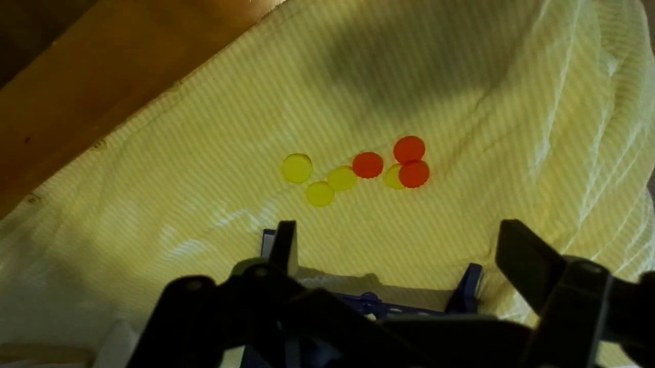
check: width of the yellow circle at (x=297, y=168) < 20 millimetres? Yes or no?
Answer: No.
More than 55 millimetres wide: is that true of the red disc at (x=414, y=173)? Yes or no?
Answer: No.
Could you estimate how far the red disc at (x=414, y=173) is from the camera in millimetres?
Answer: I'd say 392 millimetres.
Find the depth of the yellow circle at (x=297, y=168). Measure in millimetres.
Answer: Maybe 393 millimetres.
